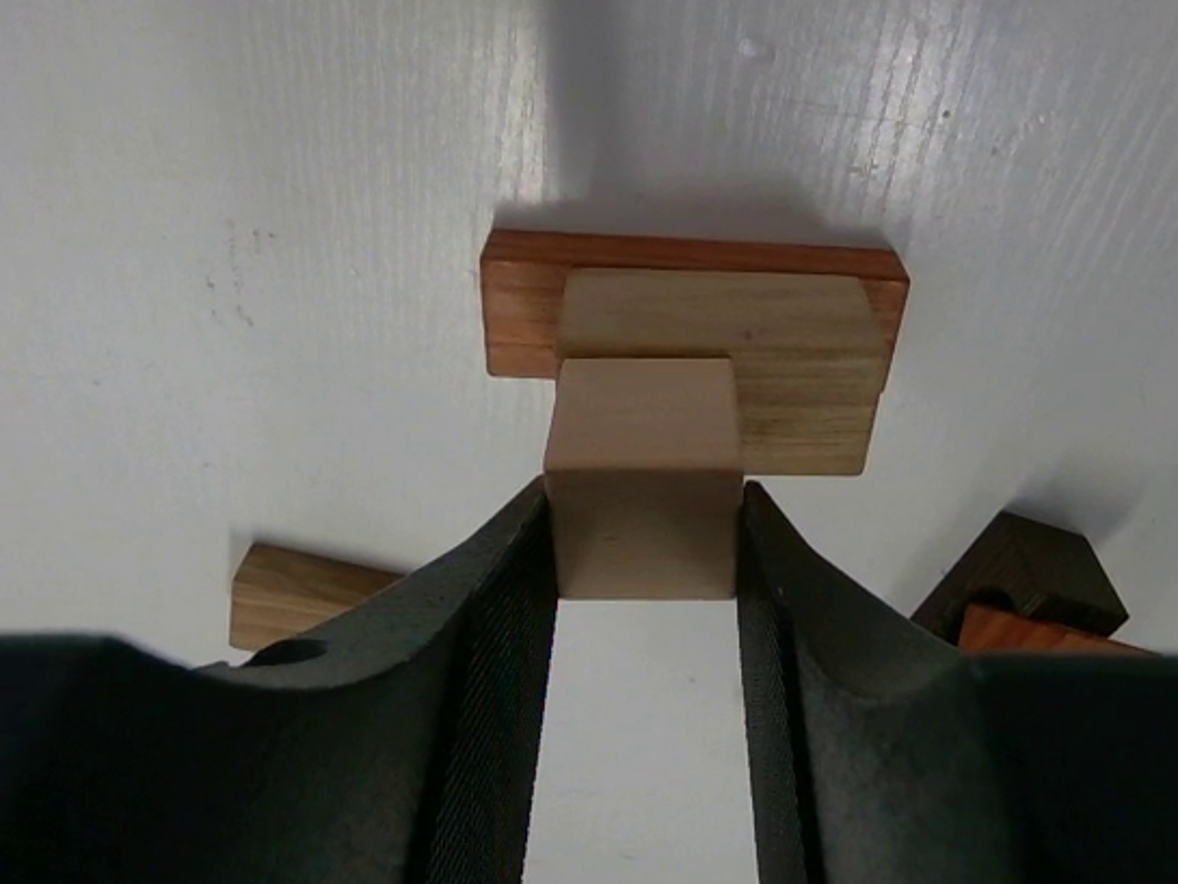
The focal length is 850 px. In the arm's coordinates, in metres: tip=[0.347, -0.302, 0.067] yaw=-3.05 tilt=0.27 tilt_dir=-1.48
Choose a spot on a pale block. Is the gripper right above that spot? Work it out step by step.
Pale block: at (645, 448)
Where the gripper would land: (648, 494)
Error right in the picture ≈ 0.001 m
Error up in the picture ≈ 0.020 m
Picture right, in the arm's axes = (cos(yaw), sin(yaw)) = (cos(-3.05), sin(-3.05)) = (-0.996, -0.091)
Picture up, in the arm's axes = (-sin(yaw), cos(yaw)) = (0.091, -0.996)
Move = error right · picture right + error up · picture up = 0.001 · (-0.996, -0.091) + 0.020 · (0.091, -0.996) = (0.001, -0.020) m
Target = tip + move = (0.347, -0.302) + (0.001, -0.020) = (0.348, -0.322) m
Distance to move = √(0.001² + (-0.020)²) = 0.02002 m
Lined up (within 0.02 m)? 0.02002 ≥ 0.02, so no
